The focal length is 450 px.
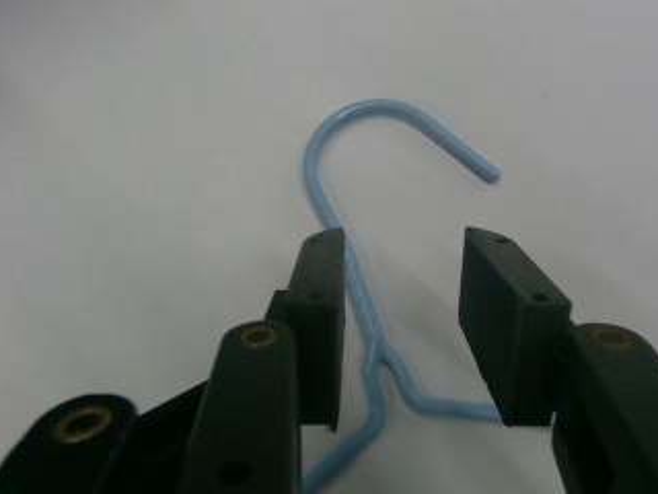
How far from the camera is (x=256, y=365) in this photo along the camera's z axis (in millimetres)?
65

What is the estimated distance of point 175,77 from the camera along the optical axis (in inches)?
6.64

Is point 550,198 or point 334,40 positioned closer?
point 550,198

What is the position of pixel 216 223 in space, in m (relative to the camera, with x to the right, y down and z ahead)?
(-0.036, -0.008, 0.149)

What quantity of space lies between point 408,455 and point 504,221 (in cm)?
7.5

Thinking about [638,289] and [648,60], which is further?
[648,60]

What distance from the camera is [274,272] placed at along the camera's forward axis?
14.2 centimetres

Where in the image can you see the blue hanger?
(373, 340)

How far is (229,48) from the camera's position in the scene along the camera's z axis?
17.0cm

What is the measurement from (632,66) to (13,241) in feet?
0.721

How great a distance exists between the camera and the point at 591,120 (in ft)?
0.469

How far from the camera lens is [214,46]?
0.561ft

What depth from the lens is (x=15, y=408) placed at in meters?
0.140

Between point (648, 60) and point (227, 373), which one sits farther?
point (648, 60)

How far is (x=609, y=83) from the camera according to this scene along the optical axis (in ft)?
0.480

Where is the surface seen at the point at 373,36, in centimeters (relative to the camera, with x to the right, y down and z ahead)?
(1.7, -7.8, 16.4)

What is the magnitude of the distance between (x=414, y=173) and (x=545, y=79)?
0.059 m

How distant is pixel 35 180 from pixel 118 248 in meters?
0.042
